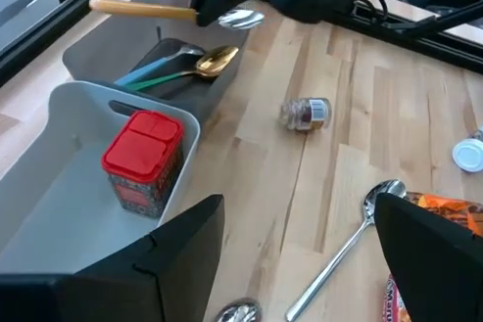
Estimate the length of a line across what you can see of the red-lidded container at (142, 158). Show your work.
Actual size ≈ 9.4 cm
Opposite edges: (123, 206), (162, 114)
Apparent size = √((162 − 123)² + (206 − 114)²) = 100 px
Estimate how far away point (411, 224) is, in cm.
8.3
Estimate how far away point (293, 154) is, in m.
0.396
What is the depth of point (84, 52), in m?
0.326
